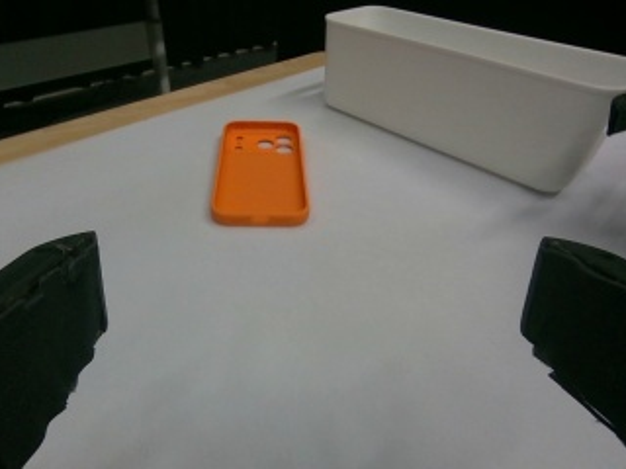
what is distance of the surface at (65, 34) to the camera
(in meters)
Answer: It's about 1.461 meters away.
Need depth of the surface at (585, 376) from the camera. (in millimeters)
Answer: The camera is 78 millimeters from the surface at (585, 376).
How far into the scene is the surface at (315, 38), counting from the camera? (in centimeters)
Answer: It's about 153.9 centimeters away.
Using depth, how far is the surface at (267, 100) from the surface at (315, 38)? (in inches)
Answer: approx 46.3 inches
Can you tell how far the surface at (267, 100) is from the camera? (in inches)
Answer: Around 19.7 inches.
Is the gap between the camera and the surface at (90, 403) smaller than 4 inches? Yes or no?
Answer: no
